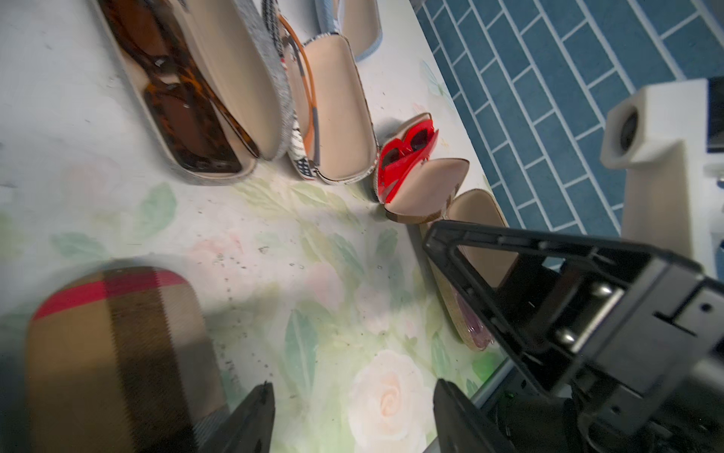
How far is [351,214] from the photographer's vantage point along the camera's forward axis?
252 millimetres

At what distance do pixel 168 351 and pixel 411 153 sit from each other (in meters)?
0.262

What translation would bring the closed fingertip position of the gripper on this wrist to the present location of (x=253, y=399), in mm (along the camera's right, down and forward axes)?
(-32, -3, -14)

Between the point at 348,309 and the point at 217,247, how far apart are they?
11.1cm

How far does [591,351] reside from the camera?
9.3cm

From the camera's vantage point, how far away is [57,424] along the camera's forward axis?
0.089m

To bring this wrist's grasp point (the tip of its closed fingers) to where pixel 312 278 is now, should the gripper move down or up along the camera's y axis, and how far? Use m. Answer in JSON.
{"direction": "up", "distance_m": 0.022}

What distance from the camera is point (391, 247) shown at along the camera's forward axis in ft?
0.889

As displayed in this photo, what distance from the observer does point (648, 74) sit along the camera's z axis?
1.240 feet

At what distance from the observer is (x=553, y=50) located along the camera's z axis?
17.74 inches

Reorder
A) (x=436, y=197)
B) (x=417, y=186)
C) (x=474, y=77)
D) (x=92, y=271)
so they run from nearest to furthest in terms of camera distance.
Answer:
1. (x=92, y=271)
2. (x=436, y=197)
3. (x=417, y=186)
4. (x=474, y=77)

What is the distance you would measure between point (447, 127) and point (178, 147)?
44.6 centimetres

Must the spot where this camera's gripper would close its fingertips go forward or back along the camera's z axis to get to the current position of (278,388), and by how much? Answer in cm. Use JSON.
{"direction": "forward", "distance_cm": 7.0}

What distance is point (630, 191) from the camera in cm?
13.4

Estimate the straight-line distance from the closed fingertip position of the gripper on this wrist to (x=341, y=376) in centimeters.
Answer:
10.9

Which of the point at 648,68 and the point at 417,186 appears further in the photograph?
the point at 648,68

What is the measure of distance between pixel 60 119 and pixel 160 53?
2.63 inches

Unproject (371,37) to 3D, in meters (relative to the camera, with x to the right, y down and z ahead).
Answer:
(0.021, -0.227, 0.304)

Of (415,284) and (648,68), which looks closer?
(415,284)

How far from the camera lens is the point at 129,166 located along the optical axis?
15.5cm

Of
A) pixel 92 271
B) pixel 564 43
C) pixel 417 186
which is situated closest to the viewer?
pixel 92 271

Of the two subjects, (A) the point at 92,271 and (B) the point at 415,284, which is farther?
(B) the point at 415,284

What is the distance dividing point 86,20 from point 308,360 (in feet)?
0.847

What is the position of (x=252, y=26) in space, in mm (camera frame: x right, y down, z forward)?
(-58, -114, 145)

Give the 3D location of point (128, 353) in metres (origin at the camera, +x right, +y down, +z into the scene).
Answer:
(-0.094, 0.044, 0.105)

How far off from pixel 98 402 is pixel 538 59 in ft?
2.238

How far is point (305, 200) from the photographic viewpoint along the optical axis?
8.81 inches
